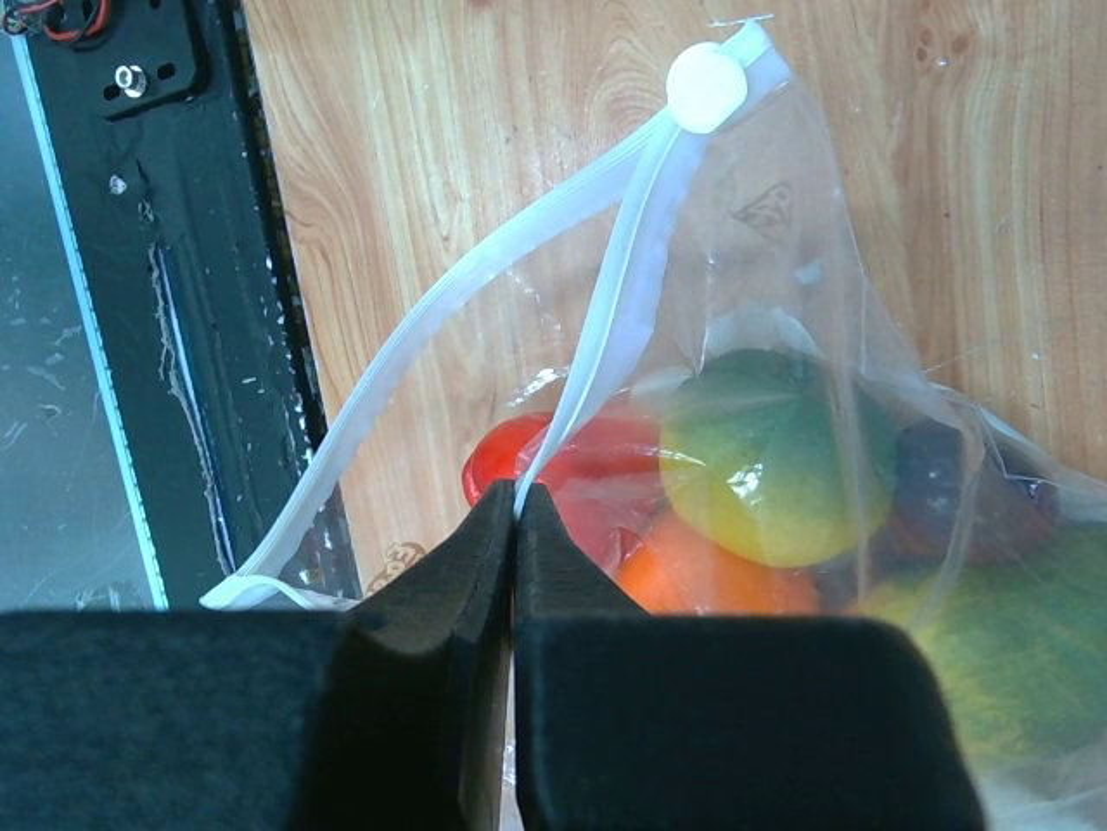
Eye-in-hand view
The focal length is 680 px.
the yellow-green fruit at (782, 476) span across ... 82 millimeters.
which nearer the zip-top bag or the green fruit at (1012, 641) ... The green fruit.
